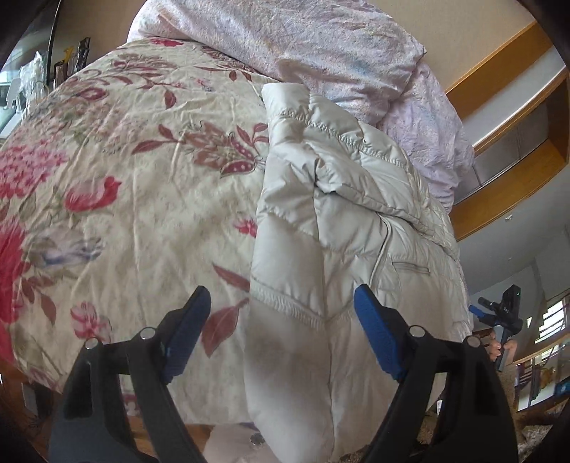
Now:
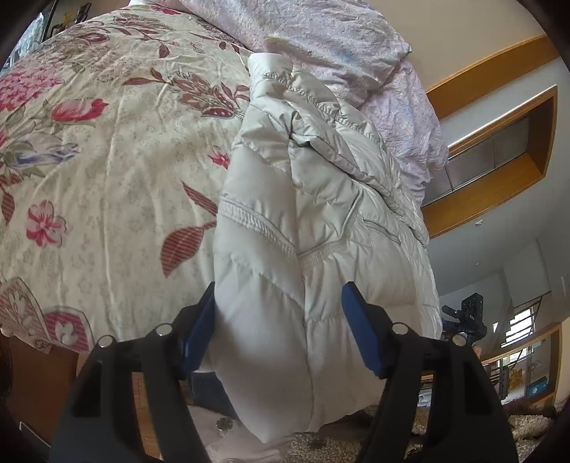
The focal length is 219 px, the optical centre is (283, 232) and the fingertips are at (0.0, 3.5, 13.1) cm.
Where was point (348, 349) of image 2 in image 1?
[370, 396]
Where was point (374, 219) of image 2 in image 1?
[403, 258]
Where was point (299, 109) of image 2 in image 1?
[321, 152]
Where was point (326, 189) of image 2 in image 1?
[354, 241]
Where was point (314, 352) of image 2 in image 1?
[337, 405]
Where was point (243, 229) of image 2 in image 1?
[275, 312]
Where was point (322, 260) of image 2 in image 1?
[349, 318]
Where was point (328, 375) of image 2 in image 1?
[349, 420]
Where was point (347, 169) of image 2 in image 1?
[375, 208]
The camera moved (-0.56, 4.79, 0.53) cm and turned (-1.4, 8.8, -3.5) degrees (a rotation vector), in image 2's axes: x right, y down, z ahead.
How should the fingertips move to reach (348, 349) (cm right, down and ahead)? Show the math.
Match in image 1: (370, 396)
Lens distortion: too large to triangulate
Depth by eye ≈ 13.3 cm
Right of the camera ≈ 4.6 cm
Down from the camera ≈ 8.1 cm
From the fingertips = (right, down, depth) − fingertips = (4.6, 8.1, 13.3) − (0.0, 3.5, 13.1) = (4.6, 4.6, 0.2) cm
Is that point where the fingertips would close? no
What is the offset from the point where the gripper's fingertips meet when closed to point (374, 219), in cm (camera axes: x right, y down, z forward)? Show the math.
Match in image 1: (403, 258)
Lens distortion: too large to triangulate
Depth by eye ≈ 24.7 cm
Right of the camera ≈ 10.9 cm
Down from the camera ≈ -1.6 cm
From the fingertips = (right, down, depth) − fingertips = (10.9, -1.6, 24.7) − (0.0, 3.5, 13.1) = (10.9, -5.1, 11.6) cm
Is that point where the fingertips would close? no
